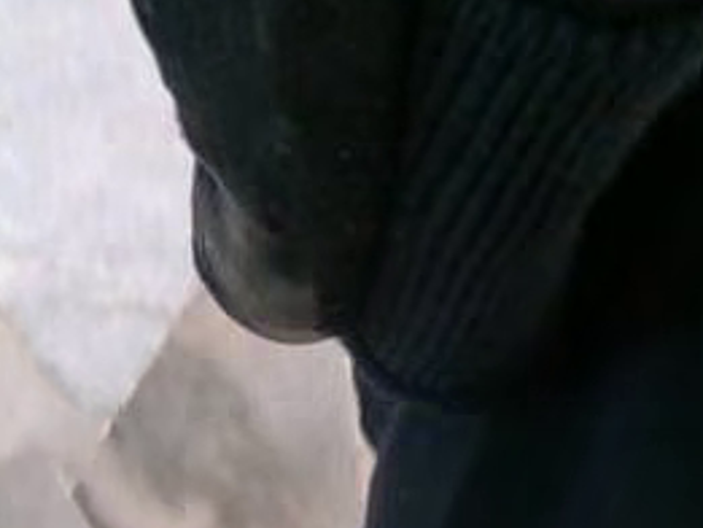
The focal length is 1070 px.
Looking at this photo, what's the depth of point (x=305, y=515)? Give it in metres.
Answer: 0.72 metres
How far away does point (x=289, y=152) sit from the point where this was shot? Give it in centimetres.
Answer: 6 centimetres
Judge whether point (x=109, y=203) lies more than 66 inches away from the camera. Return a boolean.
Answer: false
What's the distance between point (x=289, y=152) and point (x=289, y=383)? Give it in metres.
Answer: 0.65 metres
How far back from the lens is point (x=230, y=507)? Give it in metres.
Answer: 0.73 metres
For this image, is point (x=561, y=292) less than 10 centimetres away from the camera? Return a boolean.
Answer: true
